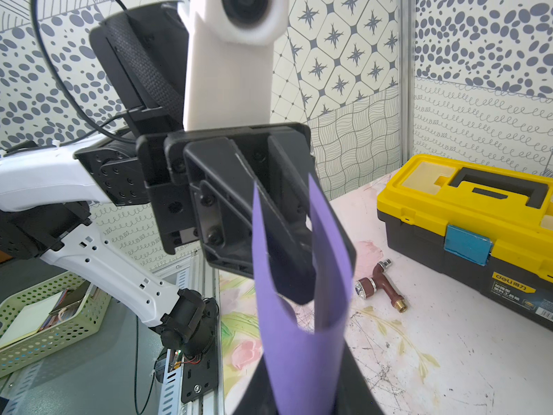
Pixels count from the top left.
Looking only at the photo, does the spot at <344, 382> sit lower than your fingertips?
yes
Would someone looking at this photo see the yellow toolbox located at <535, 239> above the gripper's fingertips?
yes
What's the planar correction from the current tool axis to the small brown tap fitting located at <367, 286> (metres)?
right 0.134 m / down 0.282 m
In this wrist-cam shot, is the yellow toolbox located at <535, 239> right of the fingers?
yes
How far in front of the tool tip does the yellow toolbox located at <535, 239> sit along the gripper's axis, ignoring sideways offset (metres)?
0.211 m
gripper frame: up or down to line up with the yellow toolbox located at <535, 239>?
down
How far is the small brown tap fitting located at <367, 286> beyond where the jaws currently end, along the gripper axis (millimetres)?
309 mm
